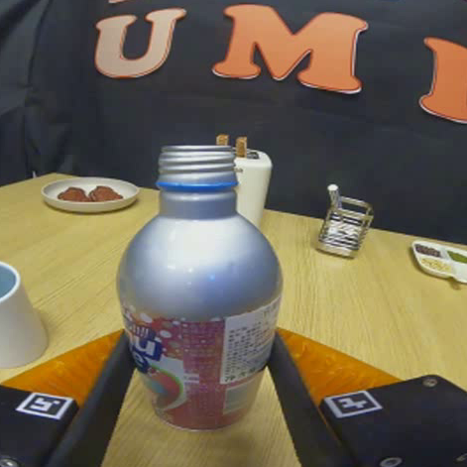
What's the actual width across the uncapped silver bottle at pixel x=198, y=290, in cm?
approximately 6.1cm
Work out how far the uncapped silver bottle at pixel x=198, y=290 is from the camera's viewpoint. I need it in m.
approximately 0.103m
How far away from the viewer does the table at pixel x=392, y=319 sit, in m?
approximately 0.324m
